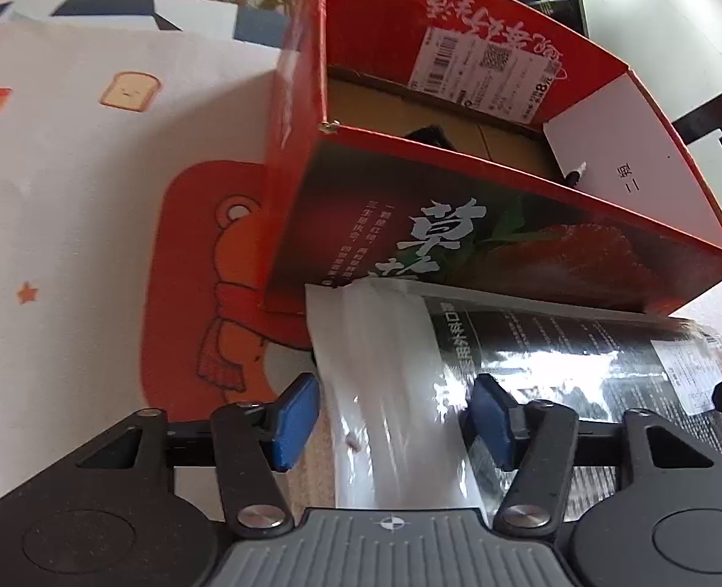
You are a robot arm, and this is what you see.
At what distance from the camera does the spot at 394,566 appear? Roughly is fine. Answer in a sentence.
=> In camera coordinates, the spot at 394,566 has a depth of 0.05m.
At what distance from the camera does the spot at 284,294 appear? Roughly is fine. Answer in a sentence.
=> In camera coordinates, the spot at 284,294 has a depth of 0.21m.
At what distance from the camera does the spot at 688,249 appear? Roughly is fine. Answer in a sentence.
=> In camera coordinates, the spot at 688,249 has a depth of 0.20m.
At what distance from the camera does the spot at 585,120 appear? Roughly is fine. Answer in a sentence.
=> In camera coordinates, the spot at 585,120 has a depth of 0.36m.
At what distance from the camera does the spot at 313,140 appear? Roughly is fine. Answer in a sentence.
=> In camera coordinates, the spot at 313,140 has a depth of 0.13m.
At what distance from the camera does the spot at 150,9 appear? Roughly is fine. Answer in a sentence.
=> In camera coordinates, the spot at 150,9 has a depth of 0.33m.
